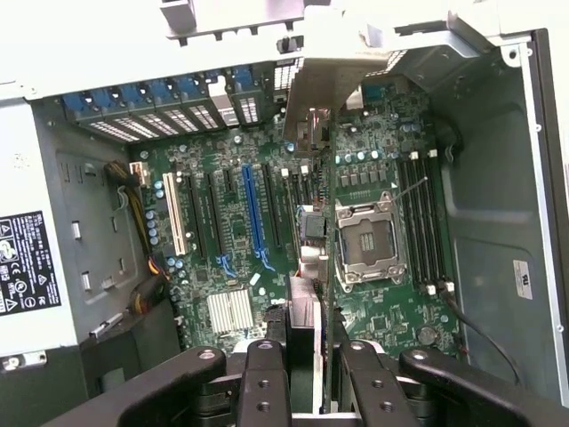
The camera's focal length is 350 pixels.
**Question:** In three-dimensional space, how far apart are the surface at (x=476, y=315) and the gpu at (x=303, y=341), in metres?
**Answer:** Roughly 0.306 m in a straight line.

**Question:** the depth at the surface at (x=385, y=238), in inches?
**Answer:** The depth is 14.9 in.

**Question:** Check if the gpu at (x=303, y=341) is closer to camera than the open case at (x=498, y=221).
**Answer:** yes

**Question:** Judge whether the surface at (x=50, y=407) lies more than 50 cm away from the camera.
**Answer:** no

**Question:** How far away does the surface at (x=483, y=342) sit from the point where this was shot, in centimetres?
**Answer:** Roughly 35.0 cm from the viewpoint.

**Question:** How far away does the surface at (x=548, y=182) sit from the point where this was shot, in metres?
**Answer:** Somewhere near 0.233 m.

